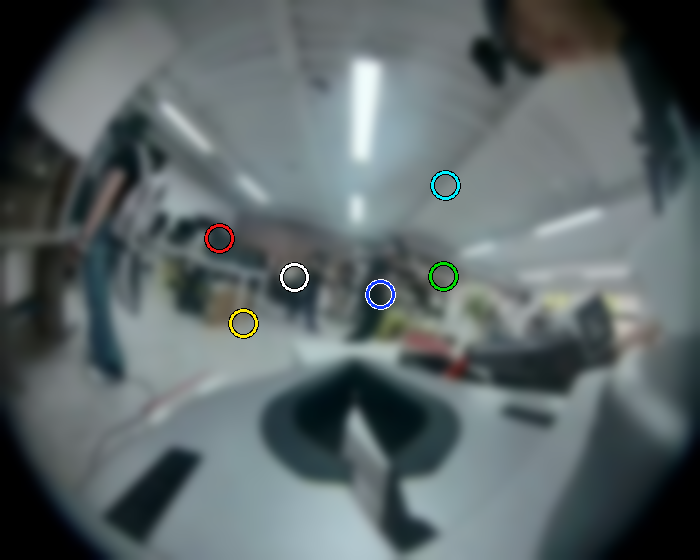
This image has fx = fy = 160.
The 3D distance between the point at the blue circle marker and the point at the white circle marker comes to 258 cm.
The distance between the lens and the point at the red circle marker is 203 cm.
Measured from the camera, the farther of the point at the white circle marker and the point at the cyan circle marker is the point at the white circle marker.
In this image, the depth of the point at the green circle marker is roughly 449 cm.
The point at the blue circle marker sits 193 cm from the camera.
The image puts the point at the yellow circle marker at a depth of 210 cm.
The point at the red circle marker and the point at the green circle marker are 528 cm apart.
